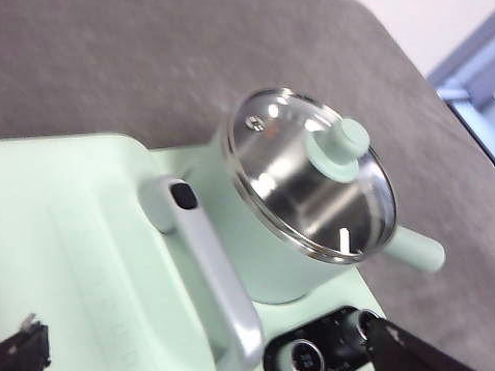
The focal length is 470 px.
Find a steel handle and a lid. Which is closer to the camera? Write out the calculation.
Steel handle: at (207, 274), depth ≈ 28.7 cm
Lid: at (310, 169), depth ≈ 33.7 cm
Compare the depths: 28.7 < 33.7
Closer to the camera: steel handle
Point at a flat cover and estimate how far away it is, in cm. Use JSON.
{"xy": [36, 252], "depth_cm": 28.2}
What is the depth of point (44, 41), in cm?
50.4
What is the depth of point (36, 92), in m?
0.462
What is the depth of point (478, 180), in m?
0.814
